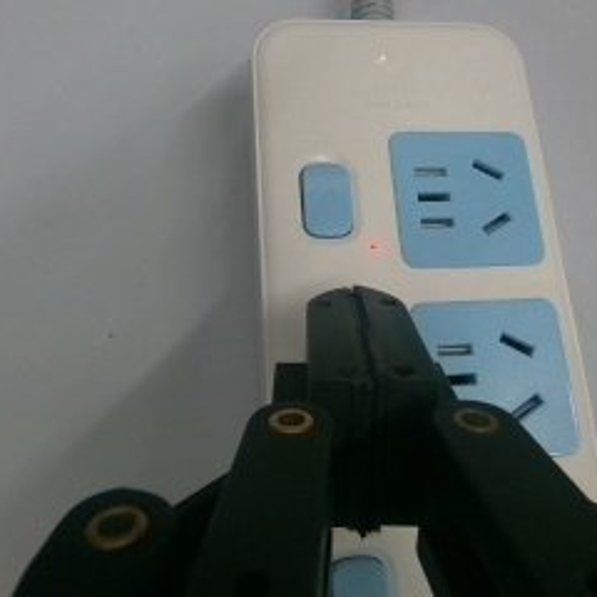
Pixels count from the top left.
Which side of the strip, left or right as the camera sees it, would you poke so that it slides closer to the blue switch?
Right
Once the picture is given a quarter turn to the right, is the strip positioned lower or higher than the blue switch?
Lower
